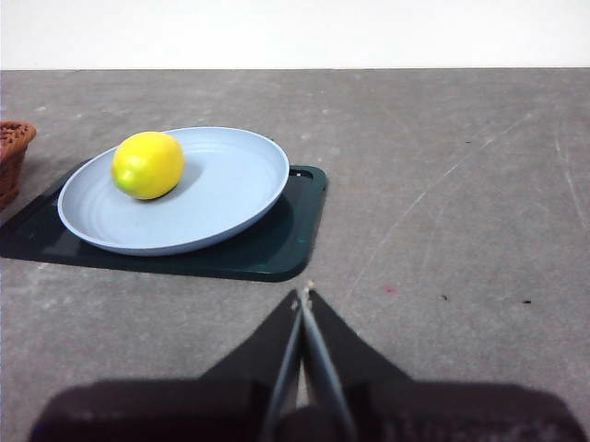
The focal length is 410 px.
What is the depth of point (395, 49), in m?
0.693
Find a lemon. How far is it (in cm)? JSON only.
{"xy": [148, 160], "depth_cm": 35.7}
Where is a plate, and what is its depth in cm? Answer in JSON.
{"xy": [236, 169], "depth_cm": 41.8}
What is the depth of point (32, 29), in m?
0.759
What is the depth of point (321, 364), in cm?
9.3
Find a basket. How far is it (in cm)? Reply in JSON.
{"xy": [17, 133], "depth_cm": 38.8}
